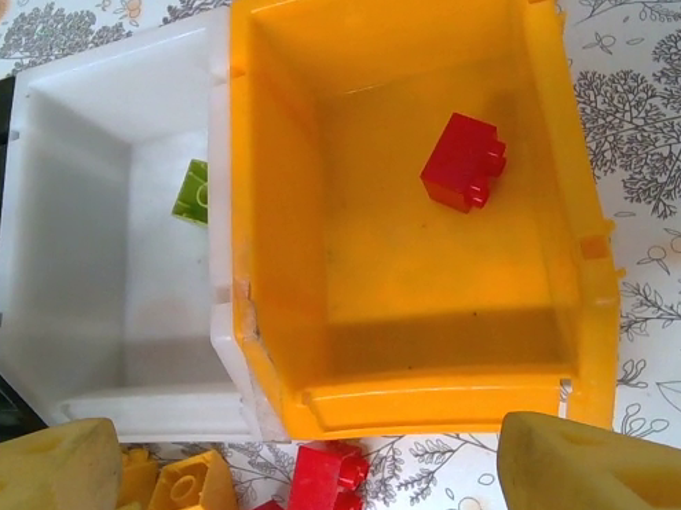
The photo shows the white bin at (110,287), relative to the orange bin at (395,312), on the left.
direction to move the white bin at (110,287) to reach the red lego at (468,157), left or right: right
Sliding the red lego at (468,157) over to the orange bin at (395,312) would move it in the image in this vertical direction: down.
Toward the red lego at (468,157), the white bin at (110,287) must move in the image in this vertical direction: up.
